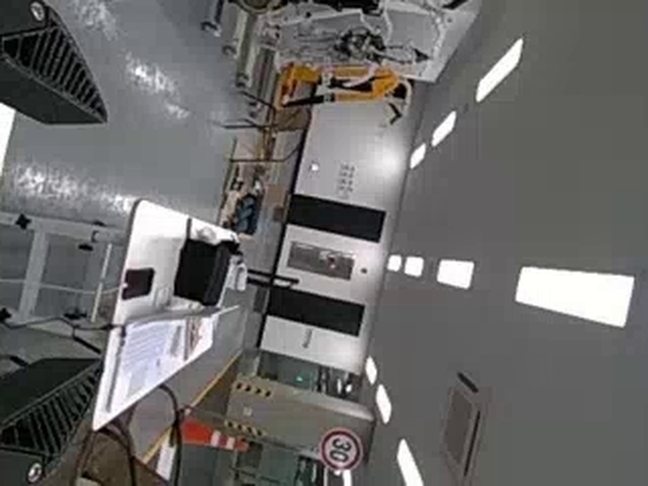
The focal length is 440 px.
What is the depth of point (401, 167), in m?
9.610
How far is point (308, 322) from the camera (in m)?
10.062
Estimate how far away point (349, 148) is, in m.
9.753
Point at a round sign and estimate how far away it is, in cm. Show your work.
Pixel: (343, 444)
Edges: (320, 450), (361, 450)
Apparent span = 361 - 320 = 41 px
True span ≈ 42.2 cm
Depth = focal length × true span / apparent span = 440 × 42.2 / 41 = 452.9 cm
